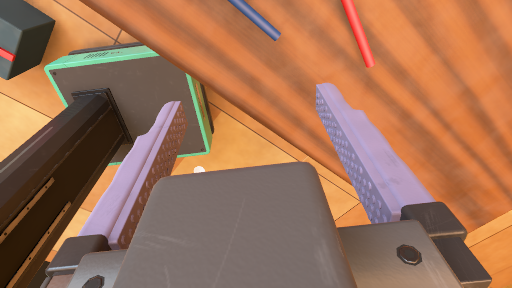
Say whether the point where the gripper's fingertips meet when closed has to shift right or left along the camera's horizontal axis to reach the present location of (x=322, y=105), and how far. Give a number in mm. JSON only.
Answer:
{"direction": "right", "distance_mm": 41}

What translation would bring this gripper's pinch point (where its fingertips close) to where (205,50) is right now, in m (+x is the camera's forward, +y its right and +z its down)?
(0.175, -0.060, -0.094)

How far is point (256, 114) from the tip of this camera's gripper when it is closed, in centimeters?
23.0

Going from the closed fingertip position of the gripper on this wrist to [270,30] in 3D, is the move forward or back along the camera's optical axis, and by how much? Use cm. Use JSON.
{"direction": "forward", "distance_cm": 15.4}

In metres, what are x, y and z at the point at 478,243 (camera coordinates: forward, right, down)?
(1.815, 1.495, 0.668)

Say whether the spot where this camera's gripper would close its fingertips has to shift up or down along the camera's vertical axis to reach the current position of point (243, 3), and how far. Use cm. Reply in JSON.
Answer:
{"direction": "up", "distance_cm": 13.4}

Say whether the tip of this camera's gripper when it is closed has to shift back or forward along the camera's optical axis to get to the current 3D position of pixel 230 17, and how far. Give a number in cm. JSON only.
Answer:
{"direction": "forward", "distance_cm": 15.5}

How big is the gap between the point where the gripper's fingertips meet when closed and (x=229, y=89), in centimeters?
21.4

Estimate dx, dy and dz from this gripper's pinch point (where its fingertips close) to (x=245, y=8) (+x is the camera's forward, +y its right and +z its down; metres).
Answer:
(0.140, -0.008, -0.130)

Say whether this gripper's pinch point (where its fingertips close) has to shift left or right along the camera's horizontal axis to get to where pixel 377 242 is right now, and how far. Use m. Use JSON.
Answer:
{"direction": "right", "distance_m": 0.030}

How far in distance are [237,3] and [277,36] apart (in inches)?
2.31

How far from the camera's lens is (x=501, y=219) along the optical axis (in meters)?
1.682

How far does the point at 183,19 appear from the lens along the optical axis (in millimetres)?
321

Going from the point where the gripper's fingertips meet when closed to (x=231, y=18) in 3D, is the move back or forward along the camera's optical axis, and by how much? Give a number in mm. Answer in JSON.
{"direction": "forward", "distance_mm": 155}

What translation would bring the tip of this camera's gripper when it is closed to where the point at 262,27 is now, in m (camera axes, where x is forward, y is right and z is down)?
(0.152, 0.011, -0.113)

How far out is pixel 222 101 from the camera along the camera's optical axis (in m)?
1.165

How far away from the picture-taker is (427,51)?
0.353 meters

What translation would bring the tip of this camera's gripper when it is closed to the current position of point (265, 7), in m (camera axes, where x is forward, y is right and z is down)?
(0.150, 0.015, -0.136)
